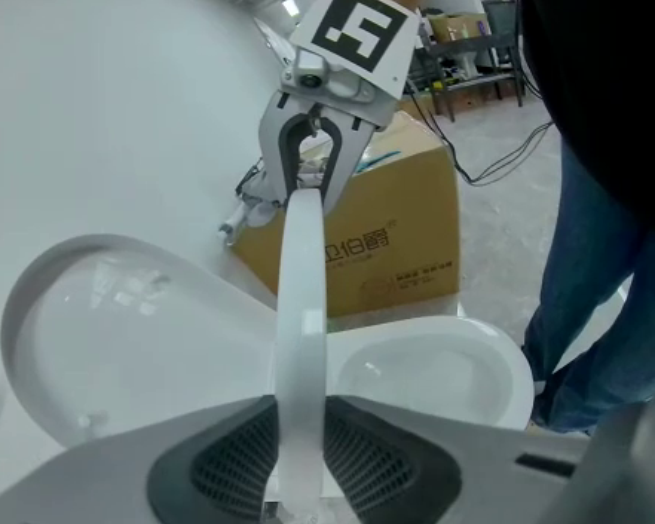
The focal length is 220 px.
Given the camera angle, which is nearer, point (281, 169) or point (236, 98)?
point (281, 169)

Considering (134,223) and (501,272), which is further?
(501,272)

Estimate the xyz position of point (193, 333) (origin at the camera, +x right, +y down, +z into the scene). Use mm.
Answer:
(-250, 131, 360)

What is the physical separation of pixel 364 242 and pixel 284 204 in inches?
23.68

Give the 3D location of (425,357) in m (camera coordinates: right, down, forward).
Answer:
(0.253, 0.234, 0.520)

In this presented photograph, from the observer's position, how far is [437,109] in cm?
249.8

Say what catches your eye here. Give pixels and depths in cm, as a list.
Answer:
- seat (302, 330): 10.4 cm

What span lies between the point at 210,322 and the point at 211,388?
0.429ft

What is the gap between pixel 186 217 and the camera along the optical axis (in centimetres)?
67.9

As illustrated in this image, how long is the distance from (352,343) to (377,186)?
449 mm

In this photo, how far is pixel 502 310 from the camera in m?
0.801

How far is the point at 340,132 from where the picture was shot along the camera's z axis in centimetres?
19.3

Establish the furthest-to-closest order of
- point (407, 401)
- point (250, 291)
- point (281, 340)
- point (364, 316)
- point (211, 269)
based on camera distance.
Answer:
1. point (364, 316)
2. point (250, 291)
3. point (211, 269)
4. point (407, 401)
5. point (281, 340)

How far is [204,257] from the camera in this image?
70.4 centimetres

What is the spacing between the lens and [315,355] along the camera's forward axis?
0.330 ft

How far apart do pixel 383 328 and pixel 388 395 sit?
26.6 cm

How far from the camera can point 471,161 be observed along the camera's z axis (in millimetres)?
1594

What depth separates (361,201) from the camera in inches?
26.96
